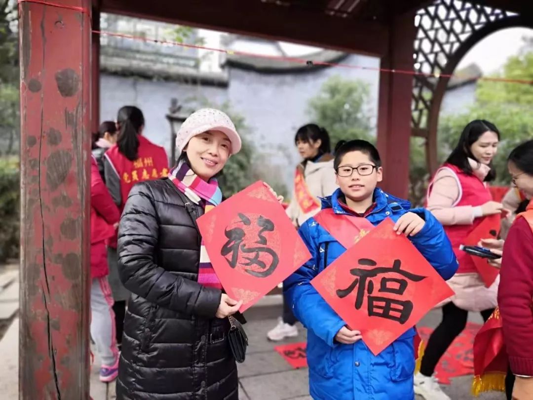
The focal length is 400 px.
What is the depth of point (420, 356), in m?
2.74
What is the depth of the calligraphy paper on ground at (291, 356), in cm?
349.2
